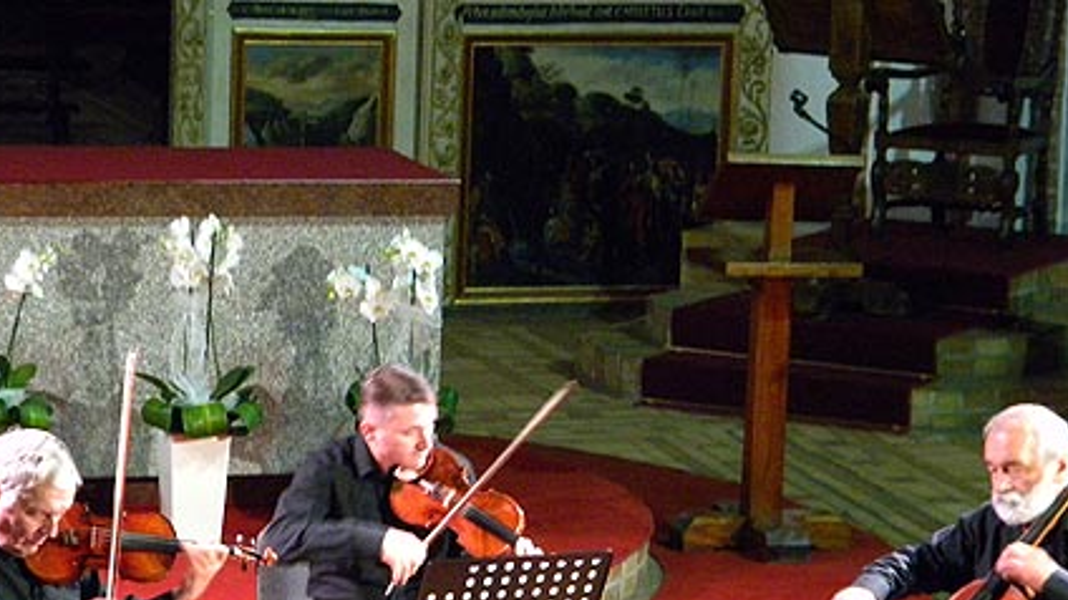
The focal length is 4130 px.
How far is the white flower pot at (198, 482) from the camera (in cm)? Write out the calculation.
Edge pixels: (201, 437), (201, 543)
Physical size ≈ 30.1 cm
Size in pixels = 543 − 437 = 106 px
Distance from the camera = focal length × physical size / size in pixels = 4130 × 30.1 / 106 = 1172.8 cm
